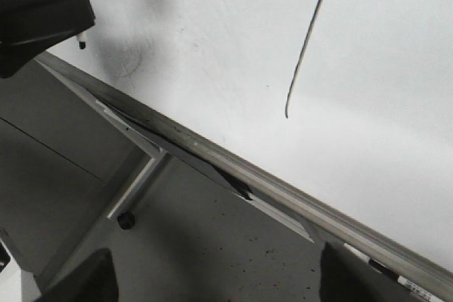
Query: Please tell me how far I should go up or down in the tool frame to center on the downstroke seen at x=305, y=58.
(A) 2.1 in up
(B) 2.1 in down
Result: A
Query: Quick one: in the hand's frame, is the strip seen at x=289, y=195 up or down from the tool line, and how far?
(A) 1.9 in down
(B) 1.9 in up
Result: A
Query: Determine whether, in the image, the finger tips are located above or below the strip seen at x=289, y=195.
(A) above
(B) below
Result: B
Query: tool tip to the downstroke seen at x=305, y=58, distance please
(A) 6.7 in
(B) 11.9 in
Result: A
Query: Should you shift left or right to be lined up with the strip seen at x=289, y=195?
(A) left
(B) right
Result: B
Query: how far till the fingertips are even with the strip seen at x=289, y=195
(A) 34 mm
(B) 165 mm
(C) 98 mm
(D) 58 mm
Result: B
